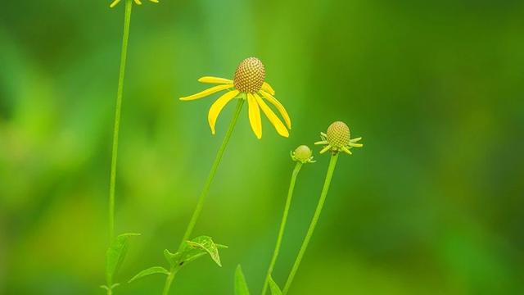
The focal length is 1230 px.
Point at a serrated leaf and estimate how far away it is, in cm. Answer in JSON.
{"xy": [116, 255], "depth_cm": 59.7}
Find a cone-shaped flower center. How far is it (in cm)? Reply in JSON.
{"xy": [250, 75], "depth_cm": 60.1}
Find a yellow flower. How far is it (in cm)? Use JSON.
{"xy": [248, 92], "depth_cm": 60.1}
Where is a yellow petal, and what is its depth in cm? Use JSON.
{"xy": [207, 92], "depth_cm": 58.6}
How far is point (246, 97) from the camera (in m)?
0.601
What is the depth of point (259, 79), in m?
0.606
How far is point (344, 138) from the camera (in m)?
0.599
